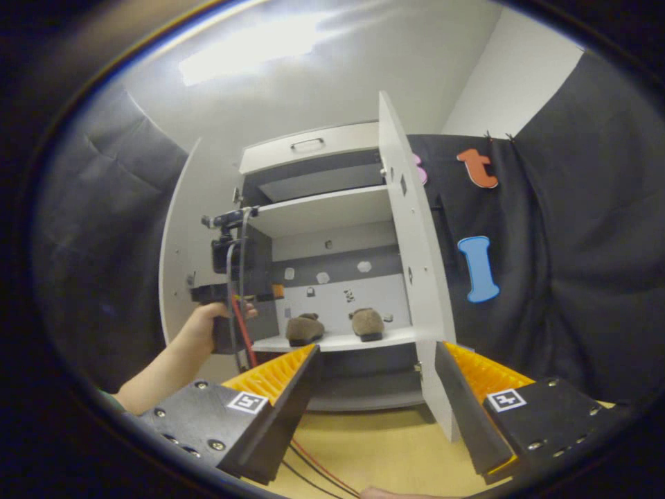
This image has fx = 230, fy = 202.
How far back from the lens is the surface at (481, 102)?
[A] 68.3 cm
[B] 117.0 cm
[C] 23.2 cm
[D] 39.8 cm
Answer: B
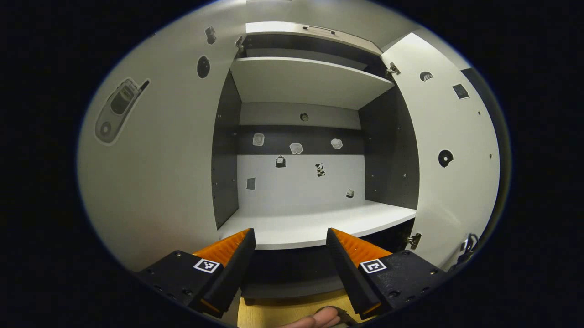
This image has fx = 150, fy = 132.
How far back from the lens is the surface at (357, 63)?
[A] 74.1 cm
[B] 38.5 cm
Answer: B
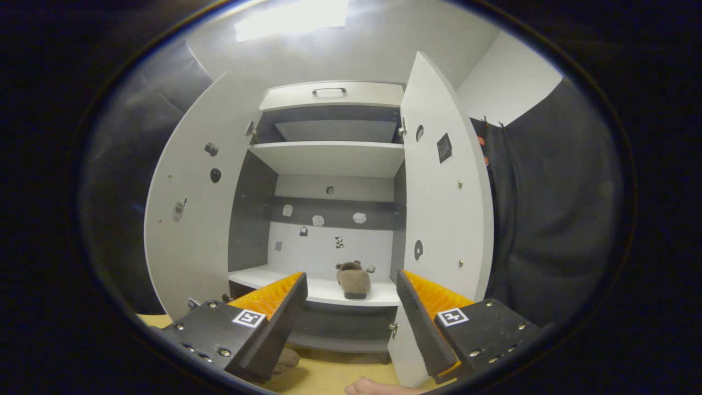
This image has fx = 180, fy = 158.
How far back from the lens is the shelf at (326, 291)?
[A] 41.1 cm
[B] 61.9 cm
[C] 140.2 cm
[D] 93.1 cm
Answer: A
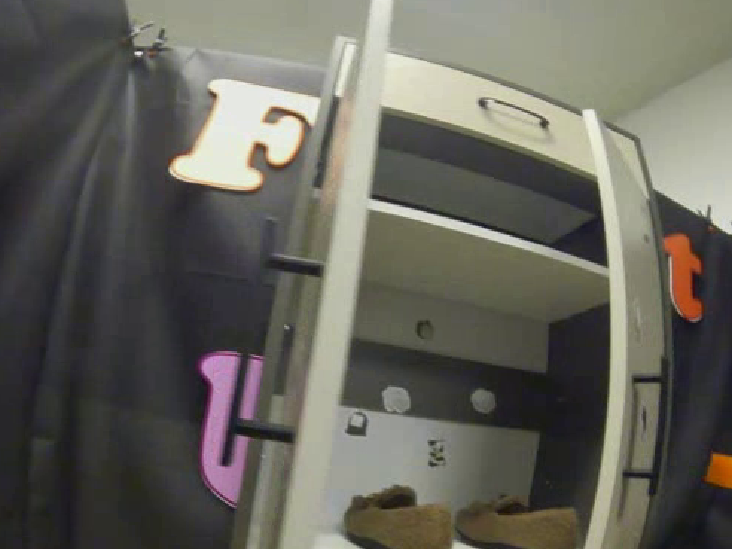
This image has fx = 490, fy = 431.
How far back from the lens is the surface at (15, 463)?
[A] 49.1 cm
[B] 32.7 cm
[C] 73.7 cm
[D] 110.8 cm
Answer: A
